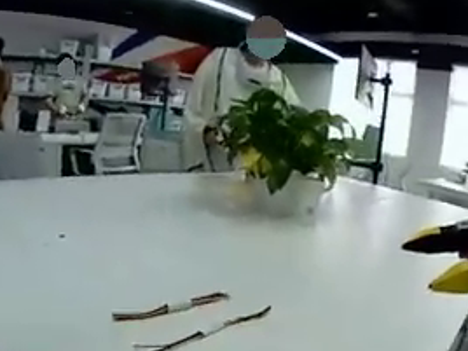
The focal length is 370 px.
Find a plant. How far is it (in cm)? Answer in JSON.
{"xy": [280, 140], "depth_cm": 89.5}
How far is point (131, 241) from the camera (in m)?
0.640
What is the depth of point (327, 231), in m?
0.880
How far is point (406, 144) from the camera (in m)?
5.221
